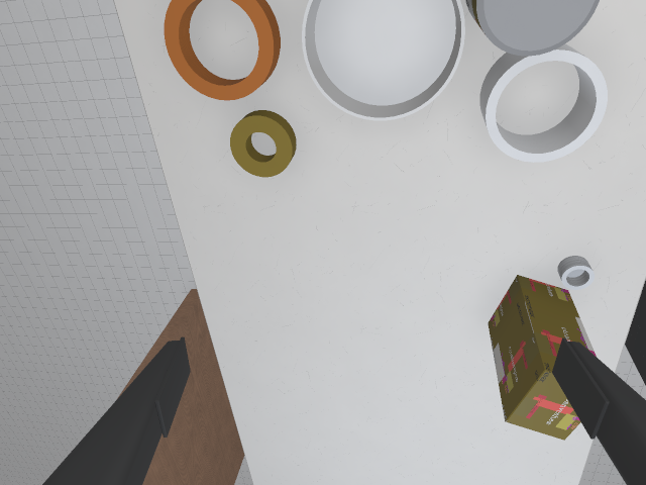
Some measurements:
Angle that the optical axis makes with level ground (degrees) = 56
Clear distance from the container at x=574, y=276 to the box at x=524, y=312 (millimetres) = 13
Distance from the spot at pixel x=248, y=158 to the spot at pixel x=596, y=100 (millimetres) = 317
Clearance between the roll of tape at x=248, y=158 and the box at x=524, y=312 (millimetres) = 280
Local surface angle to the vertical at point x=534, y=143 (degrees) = 0
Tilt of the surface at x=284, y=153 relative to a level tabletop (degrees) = 0
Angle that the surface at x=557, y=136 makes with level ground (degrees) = 90
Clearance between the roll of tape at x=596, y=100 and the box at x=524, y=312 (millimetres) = 153
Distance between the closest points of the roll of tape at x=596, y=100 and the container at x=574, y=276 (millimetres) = 137
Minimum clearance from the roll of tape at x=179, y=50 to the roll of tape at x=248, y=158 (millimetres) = 19
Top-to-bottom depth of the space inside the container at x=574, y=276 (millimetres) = 16
